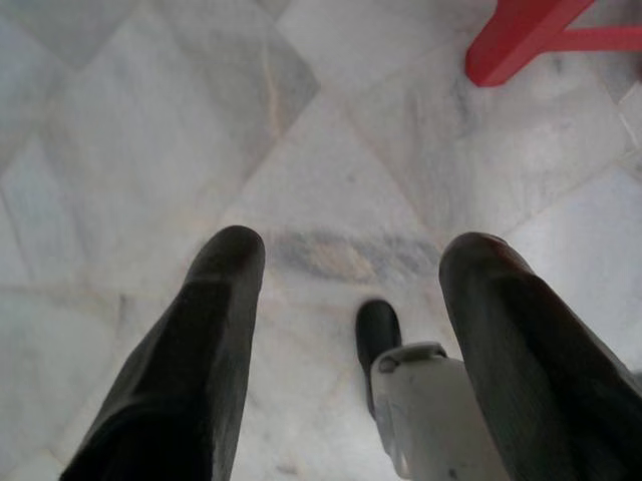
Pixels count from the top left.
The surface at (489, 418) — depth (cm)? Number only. 7.8
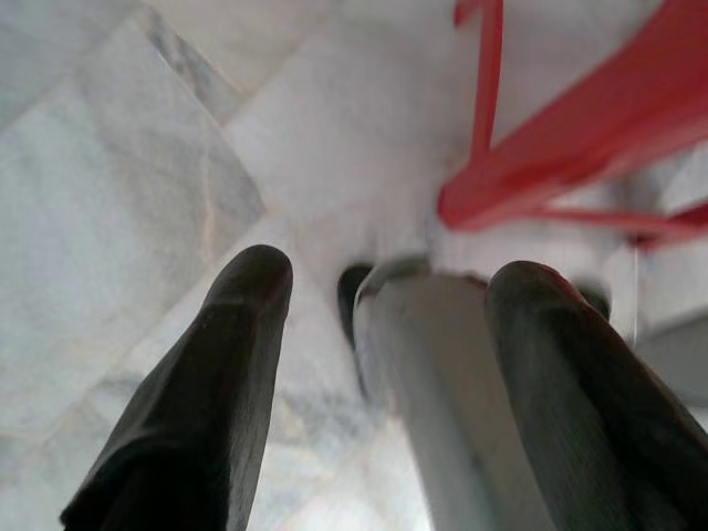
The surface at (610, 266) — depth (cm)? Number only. 65.1
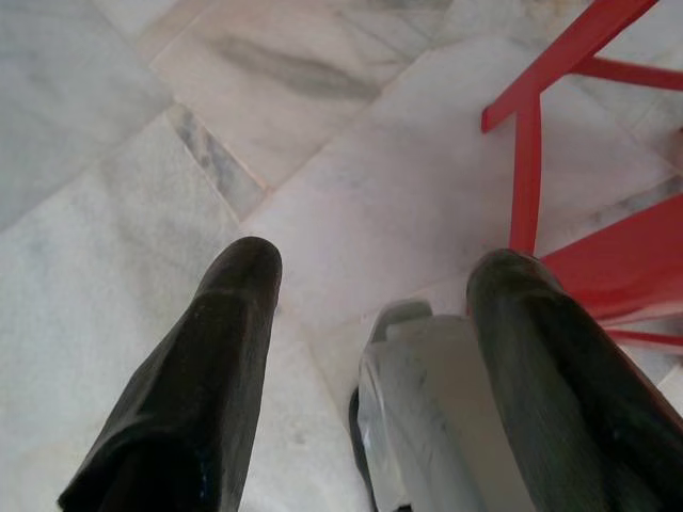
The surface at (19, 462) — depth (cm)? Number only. 52.4
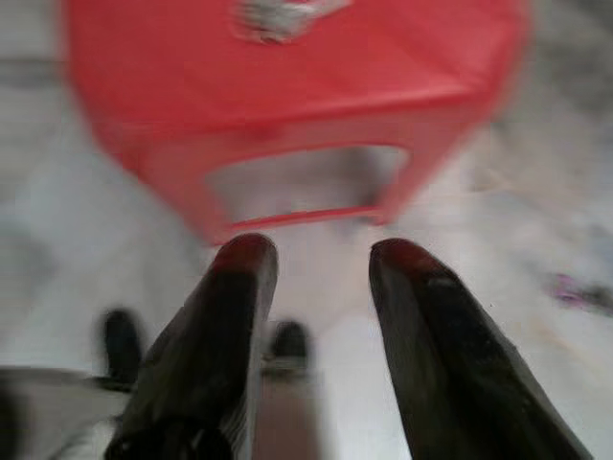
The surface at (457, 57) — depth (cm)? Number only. 21.9
